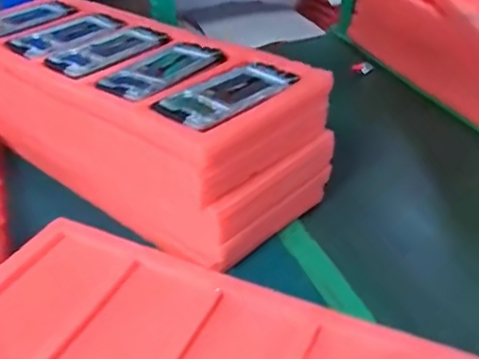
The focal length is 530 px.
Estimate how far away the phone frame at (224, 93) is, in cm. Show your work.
Opposite edges: (152, 108), (297, 76)
Real span ≈ 15.9 cm
Apparent span = √((297 - 152)² + (108 - 76)²) = 148 px
Distance = focal length × real span / apparent span = 530 × 15.9 / 148 = 56.9 cm
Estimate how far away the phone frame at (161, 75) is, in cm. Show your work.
Opposite edges: (96, 86), (224, 57)
Real span ≈ 15.6 cm
Apparent span = √((224 - 96)² + (86 - 57)²) = 131 px
Distance = focal length × real span / apparent span = 530 × 15.6 / 131 = 63.1 cm
